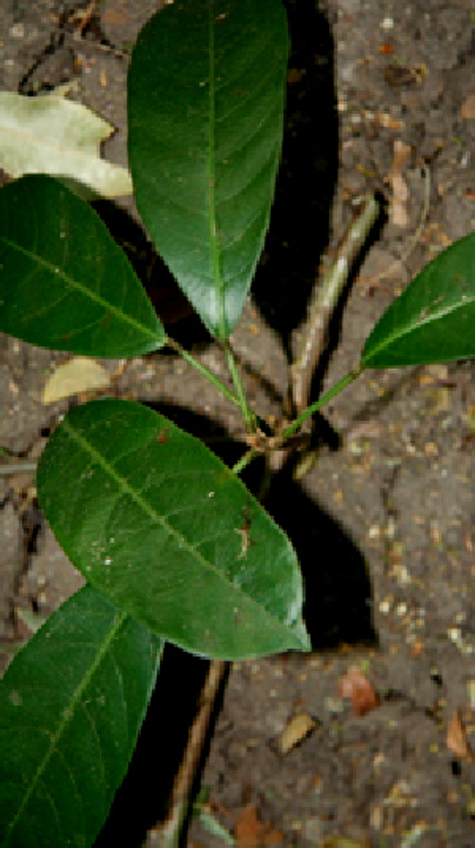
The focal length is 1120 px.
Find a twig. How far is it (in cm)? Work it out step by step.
Location: (328, 304)
Edges: (295, 410), (369, 196)
Apparent span = √((369 − 295)² + (410 − 196)²) = 226 px
Actual span ≈ 7.7 cm
Distance from the camera = focal length × actual span / apparent span = 1120 × 7.7 / 226 = 38.2 cm
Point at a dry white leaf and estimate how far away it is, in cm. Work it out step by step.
Location: (75, 378)
Edges: (43, 391), (105, 369)
Apparent span = √((105 − 43)² + (391 − 369)²) = 66 px
Actual span ≈ 2.3 cm
Distance from the camera = focal length × actual span / apparent span = 1120 × 2.3 / 66 = 39.0 cm
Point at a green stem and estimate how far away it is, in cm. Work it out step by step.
Location: (239, 389)
Edges: (225, 342), (252, 431)
Apparent span = √((252 − 225)² + (431 − 342)²) = 93 px
Actual span ≈ 2.6 cm
Distance from the camera = focal length × actual span / apparent span = 1120 × 2.6 / 93 = 31.3 cm
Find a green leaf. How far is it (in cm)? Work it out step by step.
Location: (170, 532)
Edges: (59, 427), (303, 649)
Apparent span = √((303 − 59)² + (649 − 427)²) = 330 px
Actual span ≈ 8.4 cm
Distance from the camera = focal length × actual span / apparent span = 1120 × 8.4 / 330 = 28.5 cm
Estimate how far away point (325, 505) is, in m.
0.39
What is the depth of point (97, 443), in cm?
30.3
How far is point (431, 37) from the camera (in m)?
0.39
